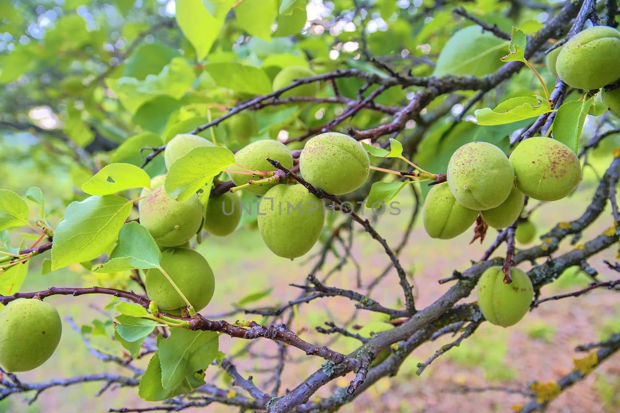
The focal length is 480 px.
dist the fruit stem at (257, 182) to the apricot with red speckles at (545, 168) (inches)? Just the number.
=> 5.9
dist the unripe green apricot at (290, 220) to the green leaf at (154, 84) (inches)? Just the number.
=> 9.1
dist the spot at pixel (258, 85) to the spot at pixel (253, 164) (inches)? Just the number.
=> 5.6
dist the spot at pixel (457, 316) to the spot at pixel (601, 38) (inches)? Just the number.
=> 8.3
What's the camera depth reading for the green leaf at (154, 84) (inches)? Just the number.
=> 16.6
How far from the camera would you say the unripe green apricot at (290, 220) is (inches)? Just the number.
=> 10.4
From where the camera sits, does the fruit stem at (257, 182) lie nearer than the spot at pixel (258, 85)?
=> Yep
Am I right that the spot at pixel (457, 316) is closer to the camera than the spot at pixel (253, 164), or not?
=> Nope
